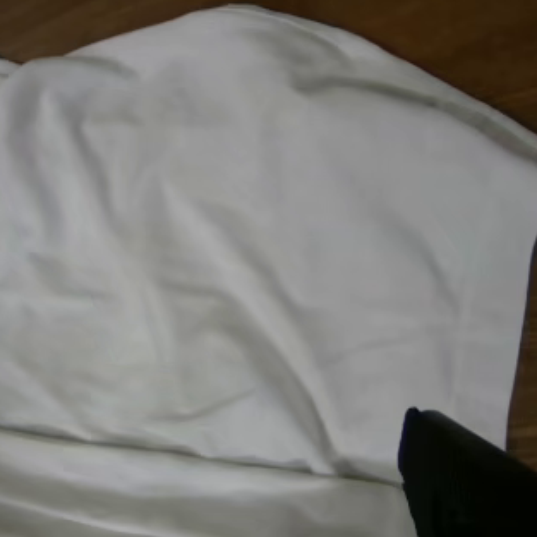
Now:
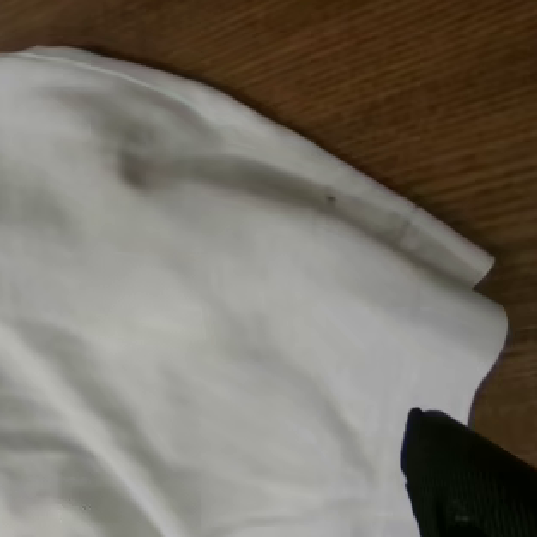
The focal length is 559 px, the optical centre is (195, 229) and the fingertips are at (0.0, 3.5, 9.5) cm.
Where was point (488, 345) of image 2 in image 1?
out of view
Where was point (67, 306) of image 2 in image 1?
[234, 187]
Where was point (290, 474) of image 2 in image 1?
[395, 308]
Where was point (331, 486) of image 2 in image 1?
[426, 315]
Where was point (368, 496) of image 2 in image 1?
[453, 322]
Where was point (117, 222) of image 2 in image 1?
[278, 123]
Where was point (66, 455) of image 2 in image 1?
[218, 301]
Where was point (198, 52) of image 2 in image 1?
[341, 11]
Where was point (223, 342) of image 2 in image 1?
[350, 209]
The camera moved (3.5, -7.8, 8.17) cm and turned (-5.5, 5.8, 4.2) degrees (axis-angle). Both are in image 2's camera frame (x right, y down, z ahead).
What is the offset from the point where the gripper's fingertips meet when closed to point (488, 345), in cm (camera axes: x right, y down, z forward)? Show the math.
In image 1: out of view, so can't triangulate
Estimated depth ≈ 15.6 cm
Right of the camera = (x - centre x) × depth / focal length = (488 - 195) × 15.6 / 559 = 8.2 cm
Down from the camera = (y - centre y) × depth / focal length = (345 - 229) × 15.6 / 559 = 3.2 cm
From the fingertips = (right, down, depth) - fingertips = (8.2, 3.2, 15.6) - (0.0, 3.5, 9.5) = (8.2, -0.3, 6.1) cm
Would closing now pinch that exact spot? no
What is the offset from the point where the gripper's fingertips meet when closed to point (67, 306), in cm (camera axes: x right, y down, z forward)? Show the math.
In image 1: (234, 187)
Lens distortion: small
Corrected for the turn = (234, 187) rotated by (5.5, -5.8, -4.2) degrees = (172, 132)
Parallax in y = 132 - 306 = -174 px
Pixels from centre = 132 - 229 = -97 px
Depth = (focal length × move down - pixels from centre × move ahead) / parallax = (559 × (-7.8) - (-97) × 8.17) / (-174) = (-4360.2 - (-792.49)) / (-174) = -3567.71 / (-174) = 20.5 cm
Right of the camera = (x - centre x) × depth / focal length = (67 - 195) × 20.5 / 559 = -4.7 cm
Down from the camera = (y - centre y) × depth / focal length = (306 - 229) × 20.5 / 559 = 2.8 cm
From the fingertips = (right, down, depth) - fingertips = (-4.7, 2.8, 20.5) - (0.0, 3.5, 9.5) = (-4.7, -0.7, 11.0) cm
Would closing now pinch that exact spot? no
